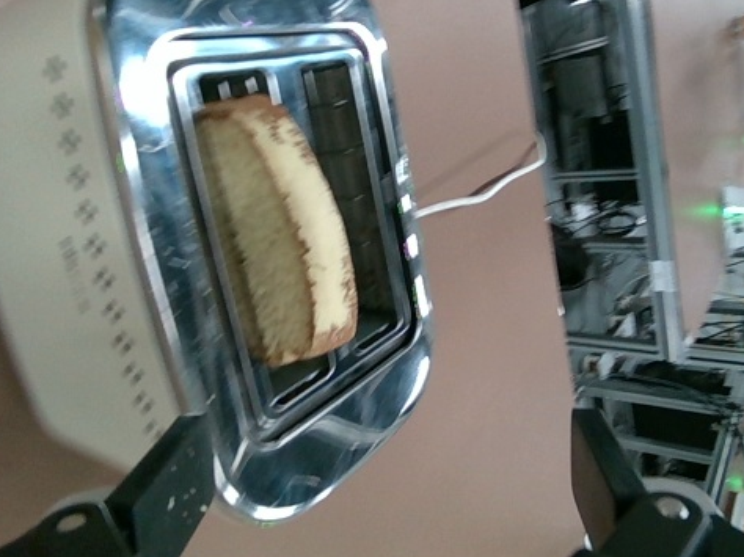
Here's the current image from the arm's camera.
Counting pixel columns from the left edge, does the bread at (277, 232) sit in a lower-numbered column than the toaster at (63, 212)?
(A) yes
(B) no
B
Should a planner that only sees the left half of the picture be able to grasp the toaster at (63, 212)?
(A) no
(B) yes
B
